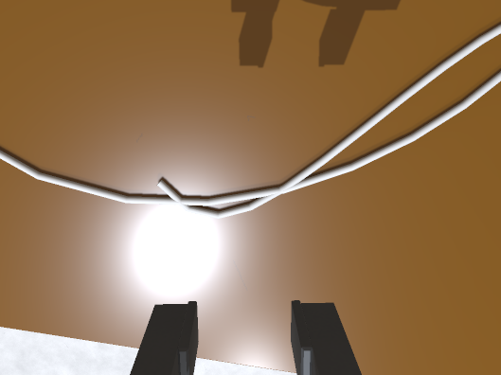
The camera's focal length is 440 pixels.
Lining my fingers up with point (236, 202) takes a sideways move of 0.3 cm to the left.
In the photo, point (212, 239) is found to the left of the gripper.
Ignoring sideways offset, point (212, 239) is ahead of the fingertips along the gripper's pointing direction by 10.9 cm.
